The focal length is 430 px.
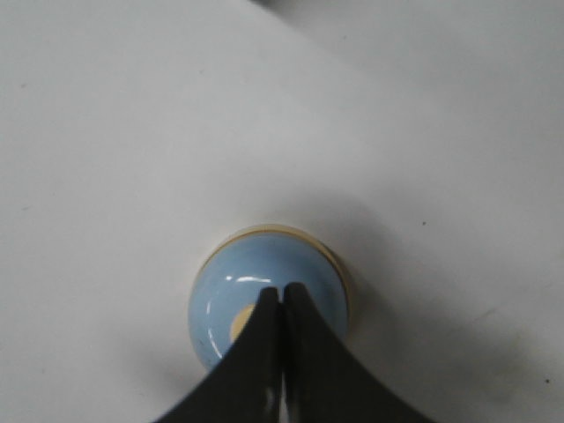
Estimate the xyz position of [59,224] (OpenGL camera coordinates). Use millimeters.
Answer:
(-93, -10, -186)

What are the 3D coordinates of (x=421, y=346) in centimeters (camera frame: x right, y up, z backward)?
(5.9, -6.0, -18.2)

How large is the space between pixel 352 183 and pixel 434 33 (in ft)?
0.236

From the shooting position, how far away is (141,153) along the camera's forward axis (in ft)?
0.611

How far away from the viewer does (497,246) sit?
0.181 meters

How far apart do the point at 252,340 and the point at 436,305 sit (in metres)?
0.120

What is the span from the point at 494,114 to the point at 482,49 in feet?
0.090

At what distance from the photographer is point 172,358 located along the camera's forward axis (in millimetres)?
184

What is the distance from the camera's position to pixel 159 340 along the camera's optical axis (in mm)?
184

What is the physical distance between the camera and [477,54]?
0.600ft

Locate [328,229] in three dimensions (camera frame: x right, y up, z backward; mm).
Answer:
(21, -12, -183)

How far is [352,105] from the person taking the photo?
0.184 meters

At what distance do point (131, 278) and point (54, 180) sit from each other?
5.4 centimetres

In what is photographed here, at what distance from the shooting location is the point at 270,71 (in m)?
0.186

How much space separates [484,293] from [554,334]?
0.033 meters

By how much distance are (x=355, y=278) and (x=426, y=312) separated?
3.2cm

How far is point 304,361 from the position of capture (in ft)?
0.256

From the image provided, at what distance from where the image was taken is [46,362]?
0.185 meters
